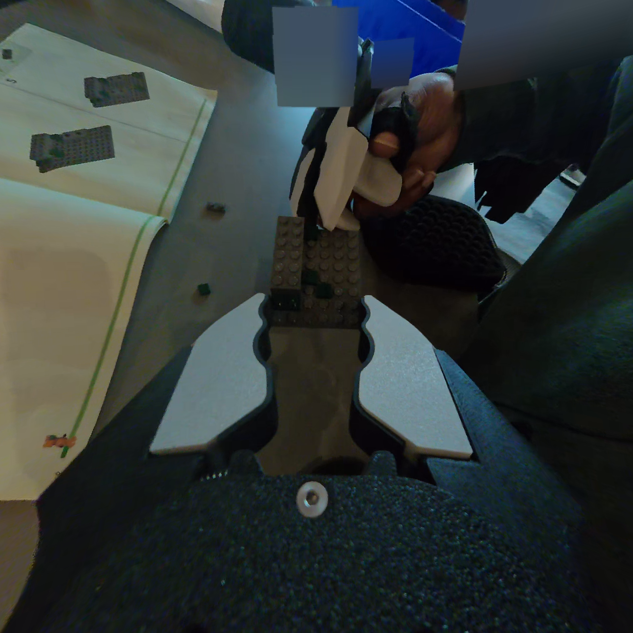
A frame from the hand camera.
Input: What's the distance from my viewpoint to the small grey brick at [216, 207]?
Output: Around 9.5 inches.
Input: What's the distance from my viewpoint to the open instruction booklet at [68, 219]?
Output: Around 6.9 inches.
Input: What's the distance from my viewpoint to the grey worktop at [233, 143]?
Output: Around 11.2 inches.
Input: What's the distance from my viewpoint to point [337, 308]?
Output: Around 5.6 inches.
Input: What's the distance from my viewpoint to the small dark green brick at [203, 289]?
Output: Around 8.1 inches.
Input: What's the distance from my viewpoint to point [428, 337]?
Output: Around 10.4 inches.
